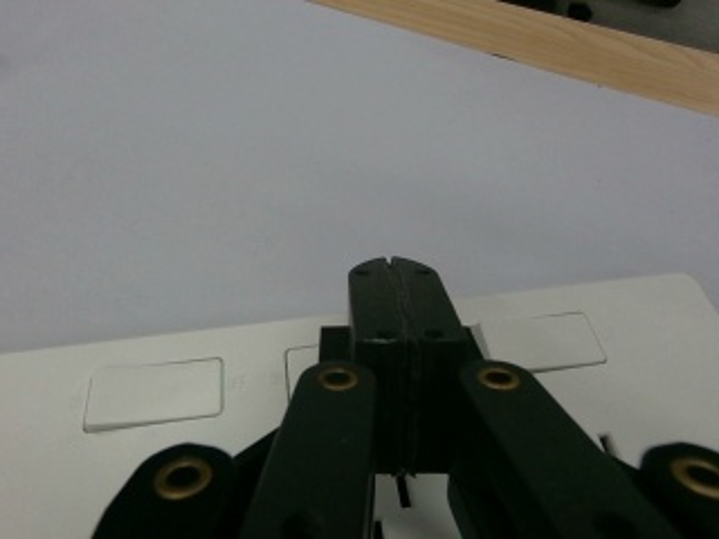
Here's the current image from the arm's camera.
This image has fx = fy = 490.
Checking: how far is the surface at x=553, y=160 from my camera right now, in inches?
7.5 inches
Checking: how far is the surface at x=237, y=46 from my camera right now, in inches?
9.3 inches
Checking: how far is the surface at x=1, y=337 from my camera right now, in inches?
5.5 inches
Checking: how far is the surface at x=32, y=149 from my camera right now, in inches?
7.4 inches
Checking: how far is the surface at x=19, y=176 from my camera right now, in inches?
7.1 inches
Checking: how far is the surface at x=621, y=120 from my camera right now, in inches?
8.1 inches
